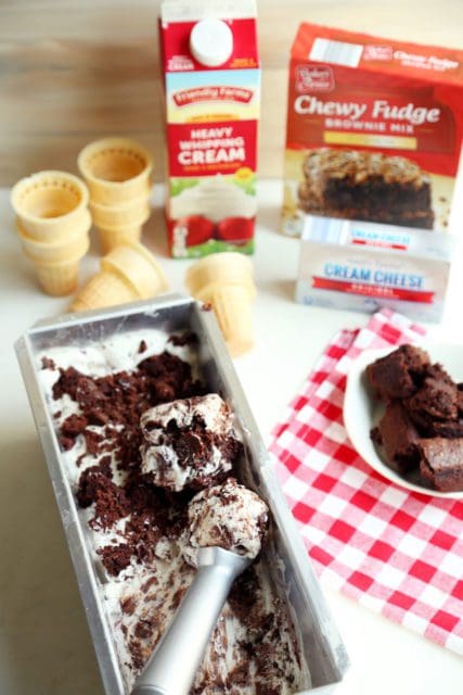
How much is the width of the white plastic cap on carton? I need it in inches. Close to 1.3 inches.
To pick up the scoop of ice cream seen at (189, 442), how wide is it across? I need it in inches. About 2.3 inches, judging by the image.
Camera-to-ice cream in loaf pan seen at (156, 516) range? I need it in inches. 29.5 inches.
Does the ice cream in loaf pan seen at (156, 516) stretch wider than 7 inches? no
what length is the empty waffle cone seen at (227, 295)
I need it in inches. 2.8 inches.
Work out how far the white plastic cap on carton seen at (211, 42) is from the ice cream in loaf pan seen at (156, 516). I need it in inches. My estimate is 13.0 inches.
